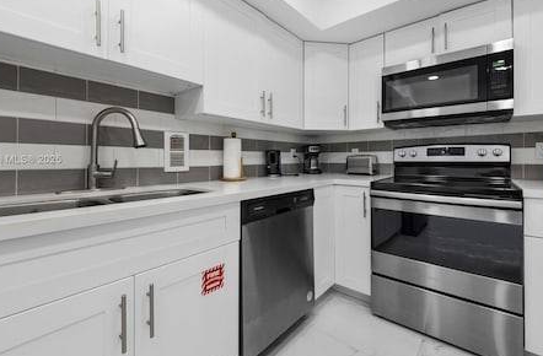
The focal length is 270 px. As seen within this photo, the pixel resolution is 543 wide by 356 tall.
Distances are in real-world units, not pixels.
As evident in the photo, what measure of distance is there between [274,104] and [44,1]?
4.36 ft

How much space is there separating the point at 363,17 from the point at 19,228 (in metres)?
2.13

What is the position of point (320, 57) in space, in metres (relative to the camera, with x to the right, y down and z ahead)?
(0.44, -1.07, 2.31)

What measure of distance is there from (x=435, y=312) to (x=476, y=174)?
0.97 meters

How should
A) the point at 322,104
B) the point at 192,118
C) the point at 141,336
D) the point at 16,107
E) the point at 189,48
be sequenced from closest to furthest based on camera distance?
the point at 141,336, the point at 16,107, the point at 189,48, the point at 192,118, the point at 322,104

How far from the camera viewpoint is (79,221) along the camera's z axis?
86 centimetres

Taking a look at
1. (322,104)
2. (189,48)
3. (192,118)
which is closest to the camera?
(189,48)

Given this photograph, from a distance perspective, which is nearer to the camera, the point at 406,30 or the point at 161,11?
the point at 161,11

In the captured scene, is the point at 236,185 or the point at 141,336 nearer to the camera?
the point at 141,336

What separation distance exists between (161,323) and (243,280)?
15.6 inches

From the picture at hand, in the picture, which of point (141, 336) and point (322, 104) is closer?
point (141, 336)

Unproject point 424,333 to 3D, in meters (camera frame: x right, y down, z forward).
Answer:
(0.95, 0.95, 1.66)

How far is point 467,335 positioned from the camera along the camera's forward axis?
4.87ft

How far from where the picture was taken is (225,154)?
6.53 feet

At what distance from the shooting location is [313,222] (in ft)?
6.05

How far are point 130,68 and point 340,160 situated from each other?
1.98 metres

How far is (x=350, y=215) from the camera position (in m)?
1.98

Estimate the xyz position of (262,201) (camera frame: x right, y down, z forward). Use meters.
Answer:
(-0.04, 0.12, 1.46)

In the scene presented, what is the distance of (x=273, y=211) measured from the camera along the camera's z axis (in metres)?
1.52

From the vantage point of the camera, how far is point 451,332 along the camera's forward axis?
1.54 meters

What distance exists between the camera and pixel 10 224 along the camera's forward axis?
0.75 meters

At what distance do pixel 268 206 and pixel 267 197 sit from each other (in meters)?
0.05

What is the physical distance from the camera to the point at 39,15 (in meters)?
1.02
